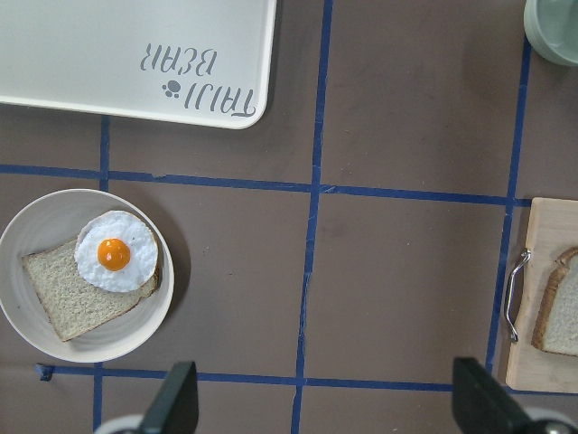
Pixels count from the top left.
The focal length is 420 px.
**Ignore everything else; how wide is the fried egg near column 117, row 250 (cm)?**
8.7 cm

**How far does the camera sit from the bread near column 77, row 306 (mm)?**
465 mm

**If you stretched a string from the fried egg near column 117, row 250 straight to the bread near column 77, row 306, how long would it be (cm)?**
8.3 cm

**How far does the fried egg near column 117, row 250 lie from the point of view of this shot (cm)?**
45.0 cm

